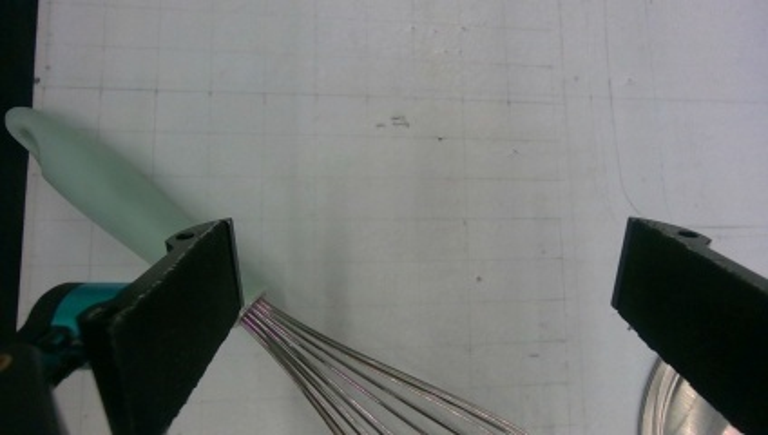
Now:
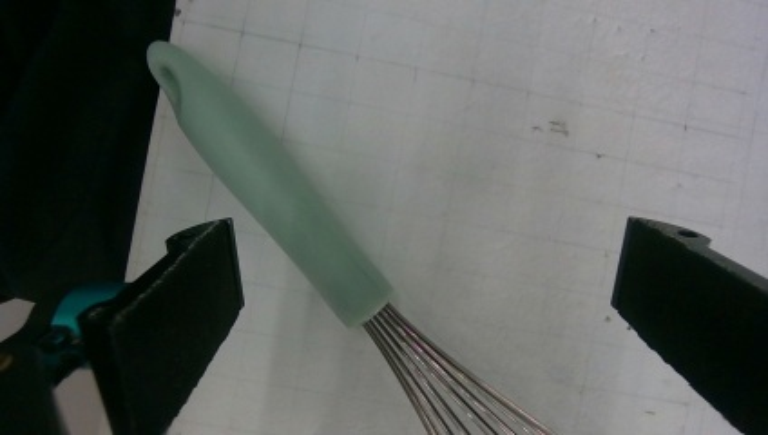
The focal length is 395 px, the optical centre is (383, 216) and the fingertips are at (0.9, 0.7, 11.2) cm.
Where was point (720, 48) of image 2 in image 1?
[521, 34]
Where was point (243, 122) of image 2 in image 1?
[108, 165]
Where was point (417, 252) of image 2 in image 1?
[293, 253]
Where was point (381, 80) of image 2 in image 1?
[234, 109]
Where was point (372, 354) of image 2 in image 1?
[259, 353]
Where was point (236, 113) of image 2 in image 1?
[99, 159]
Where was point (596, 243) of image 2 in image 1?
[453, 214]
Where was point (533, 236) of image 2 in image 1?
[396, 219]
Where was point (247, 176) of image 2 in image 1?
[117, 213]
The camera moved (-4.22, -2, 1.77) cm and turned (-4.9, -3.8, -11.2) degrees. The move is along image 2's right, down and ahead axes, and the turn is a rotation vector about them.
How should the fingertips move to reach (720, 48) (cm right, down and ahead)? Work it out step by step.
In image 1: (521, 34)
Lens distortion: small
With the camera's turn undone = (521, 34) rotated by (4.9, 3.8, 11.2) degrees = (597, 21)
Disparity in x = 597 - 720 = -123 px
Pixels from centre = 597 - 383 = 214 px
Depth = (focal length × move right - pixels from centre × move ahead) / disparity = (395 × (-4.22) - 214 × 1.77) / (-123) = (-1666.9 - 378.78) / (-123) = -2045.68 / (-123) = 16.6 cm
Right of the camera = (x - centre x) × depth / focal length = (720 - 383) × 16.6 / 395 = 14.2 cm
Down from the camera = (y - centre y) × depth / focal length = (48 - 216) × 16.6 / 395 = -7.1 cm
Offset = (right, down, depth) - fingertips = (14.2, -7.1, 16.6) - (0.9, 0.7, 11.2) = (13.3, -7.8, 5.4) cm
Between the fingers? no
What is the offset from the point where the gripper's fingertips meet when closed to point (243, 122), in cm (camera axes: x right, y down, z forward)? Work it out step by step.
In image 1: (108, 165)
Lens distortion: small
With the camera's turn undone = (108, 165) rotated by (4.9, 3.8, 11.2) degrees = (158, 84)
Disparity in x = 158 - 243 = -85 px
Pixels from centre = 158 - 383 = -225 px
Depth = (focal length × move right - pixels from centre × move ahead) / disparity = (395 × (-4.22) - (-225) × 1.77) / (-85) = (-1666.9 - (-398.25)) / (-85) = -1268.65 / (-85) = 14.9 cm
Right of the camera = (x - centre x) × depth / focal length = (243 - 383) × 14.9 / 395 = -5.3 cm
Down from the camera = (y - centre y) × depth / focal length = (122 - 216) × 14.9 / 395 = -3.5 cm
Offset = (right, down, depth) - fingertips = (-5.3, -3.5, 14.9) - (0.9, 0.7, 11.2) = (-6.2, -4.2, 3.7) cm
Between the fingers? no
